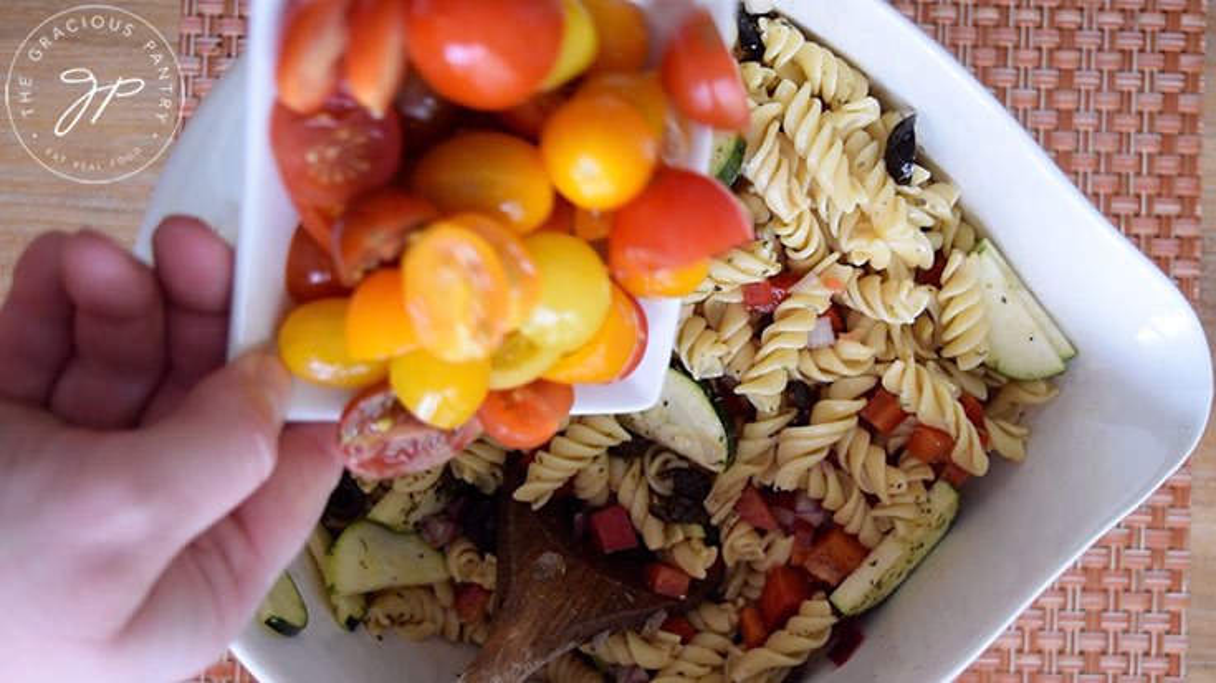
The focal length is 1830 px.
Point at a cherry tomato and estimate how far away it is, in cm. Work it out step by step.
Pixel: (394, 437)
Endpoints: (338, 430), (472, 442)
Span in pixels = √((472 - 338)² + (442 - 430)²) = 135 px
Actual span ≈ 2.7 cm
Depth = focal length × actual span / span in pixels = 1830 × 2.7 / 135 = 36.6 cm
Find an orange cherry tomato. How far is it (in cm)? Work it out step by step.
Pixel: (487, 179)
Endpoints: (419, 162), (551, 194)
Span in pixels = √((551 - 419)² + (194 - 162)²) = 136 px
Actual span ≈ 2.7 cm
Depth = focal length × actual span / span in pixels = 1830 × 2.7 / 136 = 36.3 cm
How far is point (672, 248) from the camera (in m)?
0.358
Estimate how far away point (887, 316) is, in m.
0.478
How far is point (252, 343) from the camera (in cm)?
37.1
